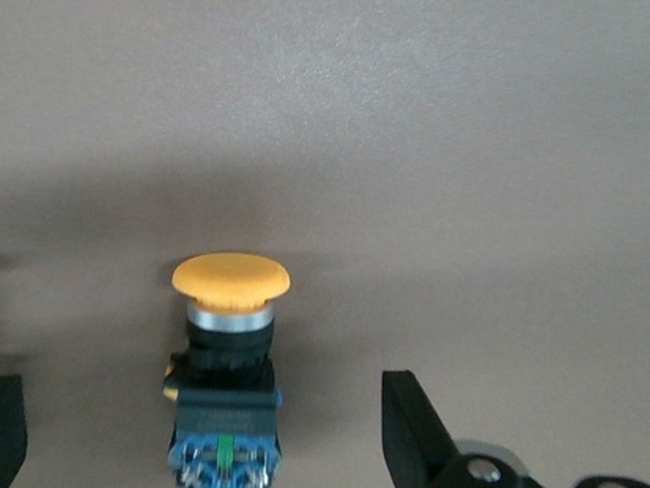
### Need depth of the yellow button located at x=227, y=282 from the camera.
200 mm

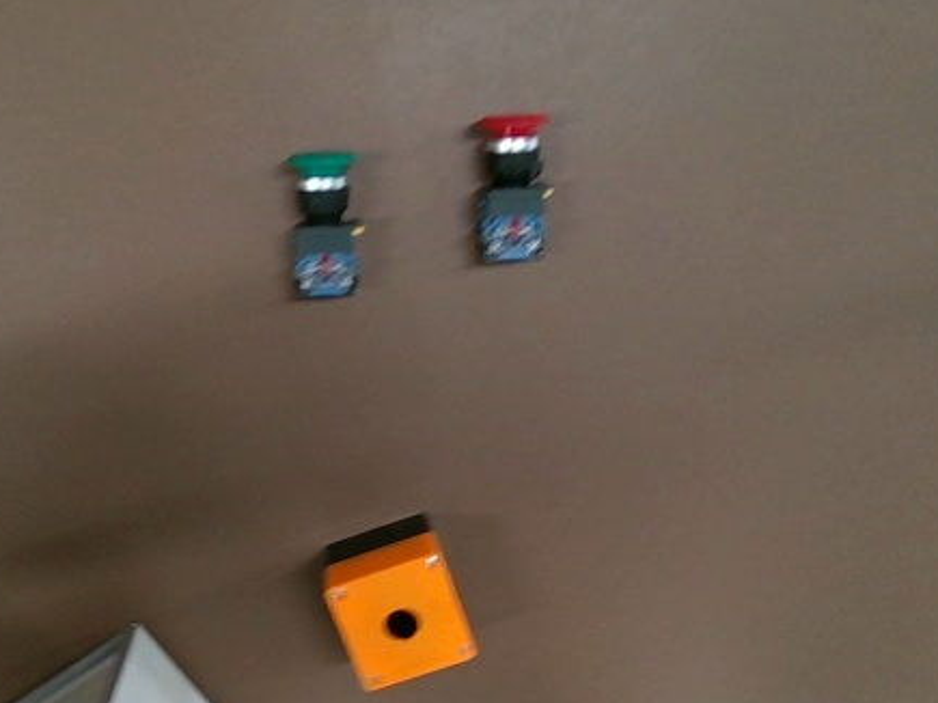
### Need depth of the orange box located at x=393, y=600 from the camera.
502 mm

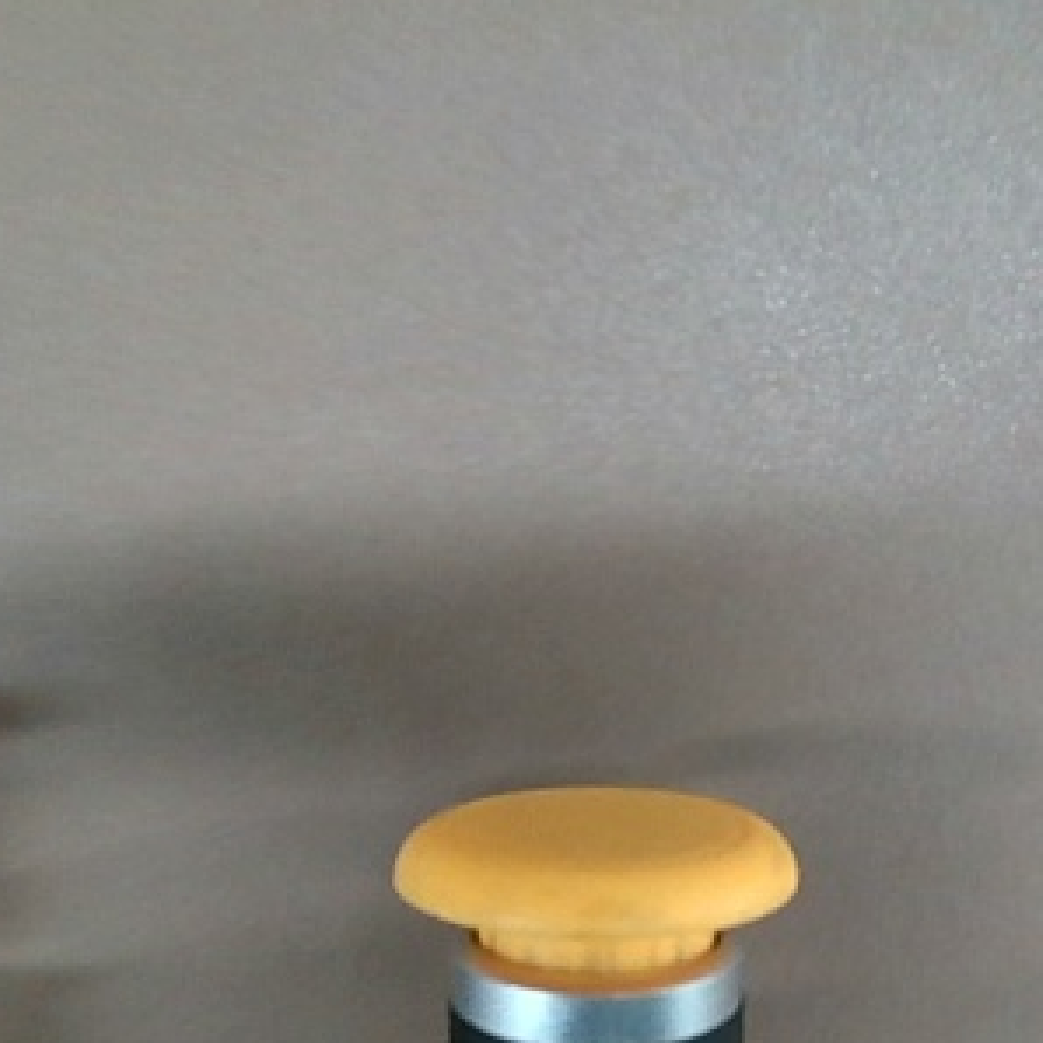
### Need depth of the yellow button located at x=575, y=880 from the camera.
126 mm

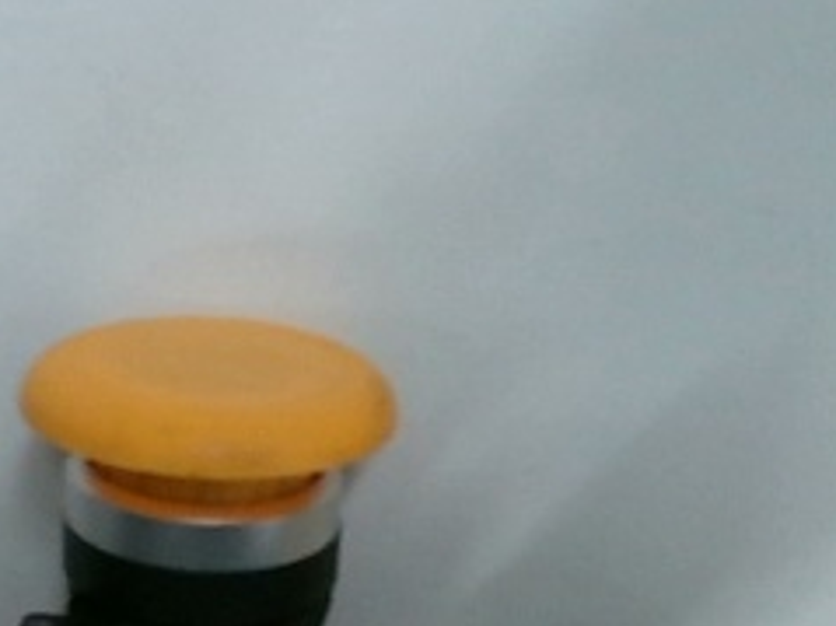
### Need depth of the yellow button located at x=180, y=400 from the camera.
142 mm

